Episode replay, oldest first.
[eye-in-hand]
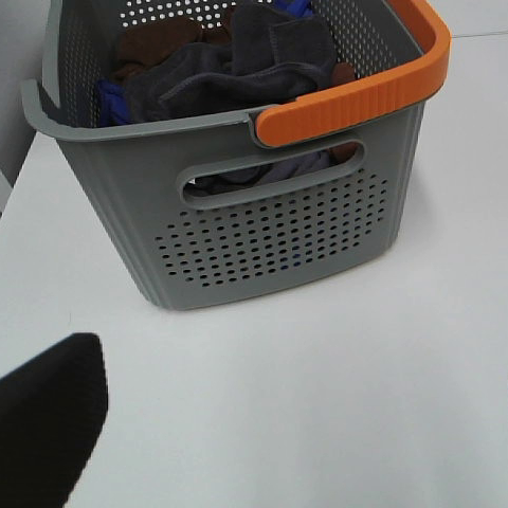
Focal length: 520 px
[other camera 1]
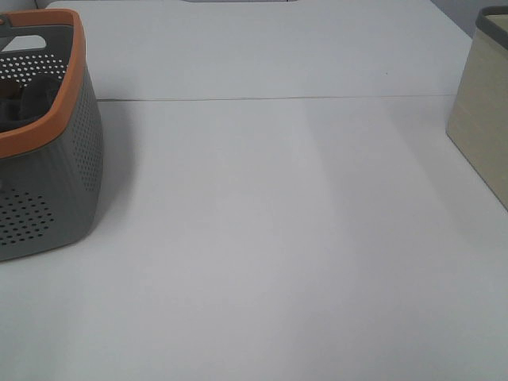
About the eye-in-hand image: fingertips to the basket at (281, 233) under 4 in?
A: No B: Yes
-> A: No
